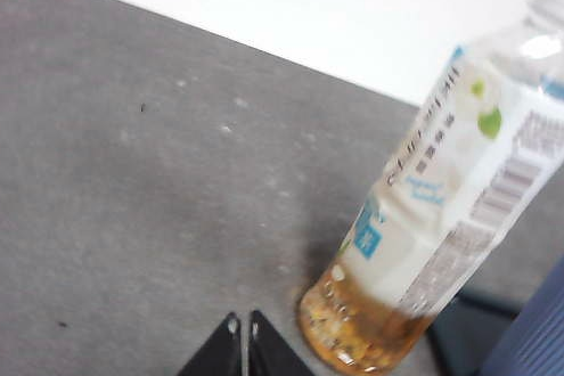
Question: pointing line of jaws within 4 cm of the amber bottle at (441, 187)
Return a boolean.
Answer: False

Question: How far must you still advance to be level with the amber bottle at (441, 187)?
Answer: 115 mm.

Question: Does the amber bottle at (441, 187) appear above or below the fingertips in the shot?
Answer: Above.

